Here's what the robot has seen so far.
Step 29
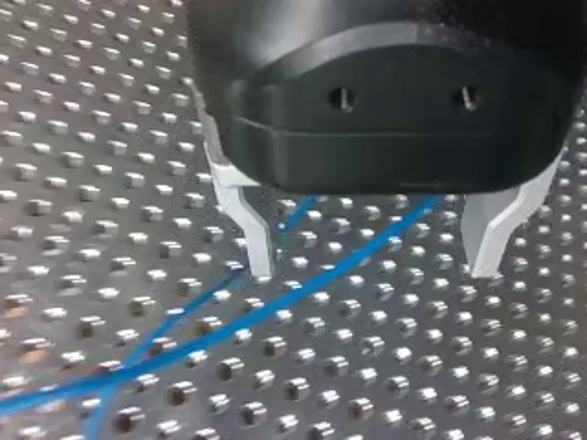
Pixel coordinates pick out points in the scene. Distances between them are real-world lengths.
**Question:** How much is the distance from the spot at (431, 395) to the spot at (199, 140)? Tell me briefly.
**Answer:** Estimated: 0.165 m.

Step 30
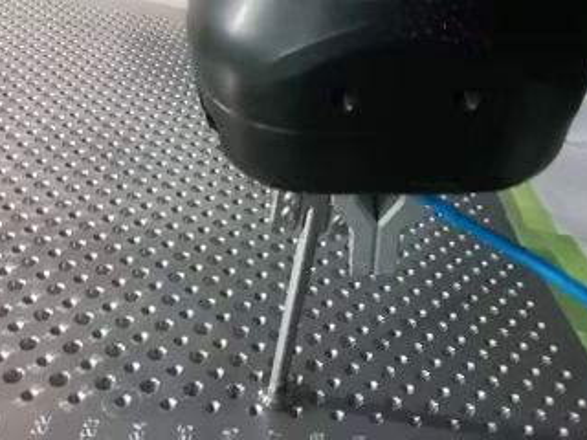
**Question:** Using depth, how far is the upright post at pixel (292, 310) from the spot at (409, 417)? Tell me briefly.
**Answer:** Just about 0.091 m.

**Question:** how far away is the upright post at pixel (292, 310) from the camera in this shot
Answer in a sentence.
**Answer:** The depth is 0.238 m.

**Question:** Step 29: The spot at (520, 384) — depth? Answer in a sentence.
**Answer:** The depth is 0.250 m.

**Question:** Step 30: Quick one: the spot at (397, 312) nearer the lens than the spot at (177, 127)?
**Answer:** Yes

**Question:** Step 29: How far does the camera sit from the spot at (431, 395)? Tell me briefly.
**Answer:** Estimated at 0.235 m.

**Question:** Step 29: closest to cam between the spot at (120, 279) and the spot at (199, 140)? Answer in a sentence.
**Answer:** The closer one is the spot at (120, 279).

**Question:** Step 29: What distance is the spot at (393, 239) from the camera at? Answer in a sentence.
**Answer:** That's 0.279 m.

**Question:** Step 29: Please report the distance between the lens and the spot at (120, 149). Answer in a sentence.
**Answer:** It's 0.269 m away.

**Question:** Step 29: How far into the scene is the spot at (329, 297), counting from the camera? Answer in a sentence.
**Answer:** I'd estimate 0.251 m.

